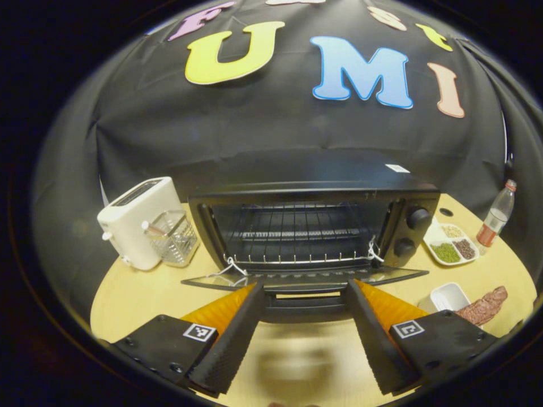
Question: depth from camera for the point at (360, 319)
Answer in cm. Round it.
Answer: about 9 centimeters

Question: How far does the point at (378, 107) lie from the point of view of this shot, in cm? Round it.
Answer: about 41 centimeters

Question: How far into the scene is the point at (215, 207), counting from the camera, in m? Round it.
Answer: about 0.25 meters

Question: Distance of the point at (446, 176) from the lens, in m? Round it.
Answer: about 0.48 meters

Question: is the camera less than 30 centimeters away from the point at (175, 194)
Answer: no

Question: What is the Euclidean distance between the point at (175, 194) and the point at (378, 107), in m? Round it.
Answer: about 0.67 meters

